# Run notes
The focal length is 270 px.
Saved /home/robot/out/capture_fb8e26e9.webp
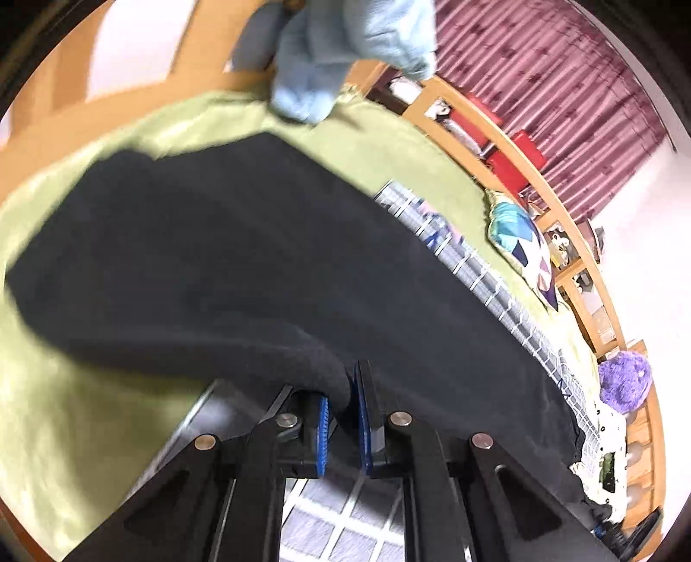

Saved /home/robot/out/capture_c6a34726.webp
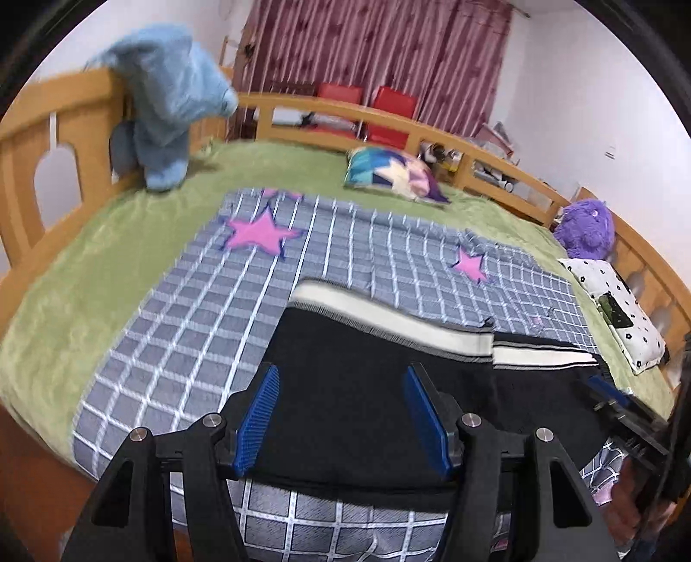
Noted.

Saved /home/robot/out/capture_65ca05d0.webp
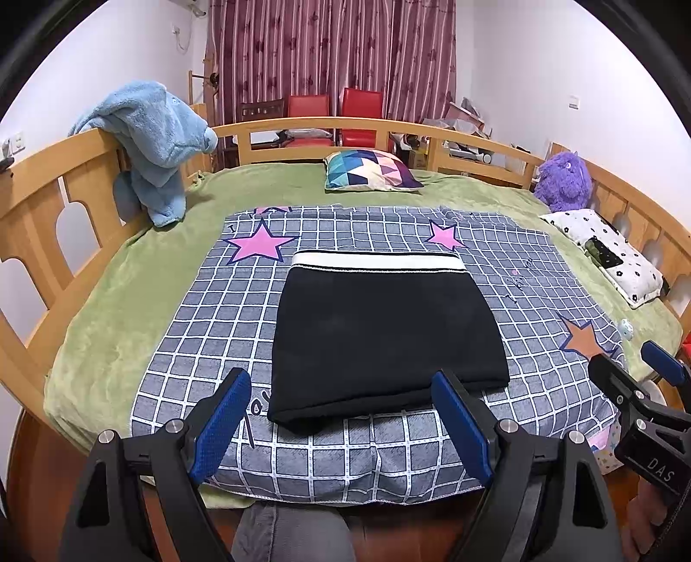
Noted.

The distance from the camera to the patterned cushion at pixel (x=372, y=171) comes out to 90.5 cm.
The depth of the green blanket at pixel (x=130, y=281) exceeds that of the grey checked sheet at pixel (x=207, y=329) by 8.9 cm.
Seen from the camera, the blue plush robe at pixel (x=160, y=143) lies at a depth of 50.6 cm.
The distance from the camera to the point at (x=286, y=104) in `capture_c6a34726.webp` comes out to 88.2 cm.
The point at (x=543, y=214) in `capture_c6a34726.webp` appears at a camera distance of 115.0 cm.
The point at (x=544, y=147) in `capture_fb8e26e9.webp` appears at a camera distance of 142.2 cm.
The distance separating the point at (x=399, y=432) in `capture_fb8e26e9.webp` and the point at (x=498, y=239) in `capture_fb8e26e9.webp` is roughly 67.2 cm.
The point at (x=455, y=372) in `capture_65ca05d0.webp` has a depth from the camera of 30.9 cm.
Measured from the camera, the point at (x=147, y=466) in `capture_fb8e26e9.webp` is 9.3 cm away.
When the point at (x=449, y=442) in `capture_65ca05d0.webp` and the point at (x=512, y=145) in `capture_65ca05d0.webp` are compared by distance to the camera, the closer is the point at (x=449, y=442) in `capture_65ca05d0.webp`.
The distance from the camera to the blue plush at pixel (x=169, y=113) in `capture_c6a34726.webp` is 41.4 cm.
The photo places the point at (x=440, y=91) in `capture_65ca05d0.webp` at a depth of 189.2 cm.
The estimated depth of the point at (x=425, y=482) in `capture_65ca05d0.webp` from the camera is 26.4 cm.
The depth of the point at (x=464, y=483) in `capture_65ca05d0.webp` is 27.3 cm.
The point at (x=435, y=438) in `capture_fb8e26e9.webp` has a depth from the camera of 6.7 cm.
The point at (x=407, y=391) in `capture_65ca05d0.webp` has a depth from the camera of 28.8 cm.
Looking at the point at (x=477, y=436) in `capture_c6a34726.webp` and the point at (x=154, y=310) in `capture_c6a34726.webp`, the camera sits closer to the point at (x=477, y=436) in `capture_c6a34726.webp`.
